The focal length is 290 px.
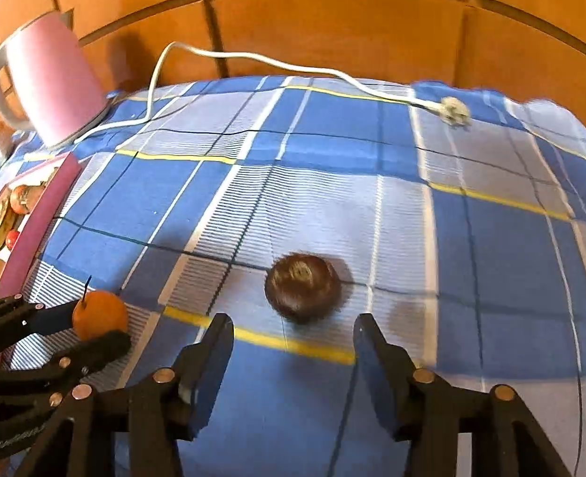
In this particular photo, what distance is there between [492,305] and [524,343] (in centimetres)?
3.7

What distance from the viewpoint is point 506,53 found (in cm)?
27.0

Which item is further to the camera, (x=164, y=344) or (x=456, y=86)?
(x=456, y=86)

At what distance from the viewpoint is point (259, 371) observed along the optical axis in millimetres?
145

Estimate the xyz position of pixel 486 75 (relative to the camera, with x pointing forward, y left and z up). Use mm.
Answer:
(310, -289, 246)

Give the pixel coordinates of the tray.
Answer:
[41, 224]

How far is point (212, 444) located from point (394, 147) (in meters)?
0.28

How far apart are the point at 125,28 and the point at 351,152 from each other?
492 millimetres

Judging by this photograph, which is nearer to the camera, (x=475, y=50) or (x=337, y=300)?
(x=337, y=300)

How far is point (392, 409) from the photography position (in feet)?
0.22

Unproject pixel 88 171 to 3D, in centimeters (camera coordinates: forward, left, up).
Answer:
(27.7, 24.4, 8.1)

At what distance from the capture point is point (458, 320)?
0.496 ft

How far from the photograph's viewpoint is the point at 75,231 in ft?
0.74

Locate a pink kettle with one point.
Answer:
(50, 74)

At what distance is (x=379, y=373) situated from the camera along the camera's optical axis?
82 millimetres

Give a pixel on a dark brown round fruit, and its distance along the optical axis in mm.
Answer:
(303, 288), 155 mm

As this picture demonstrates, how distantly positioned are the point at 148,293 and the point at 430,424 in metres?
0.19

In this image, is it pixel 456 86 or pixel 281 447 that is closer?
pixel 281 447

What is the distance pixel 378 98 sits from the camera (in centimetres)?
32.5

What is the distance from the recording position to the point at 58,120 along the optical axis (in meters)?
0.32
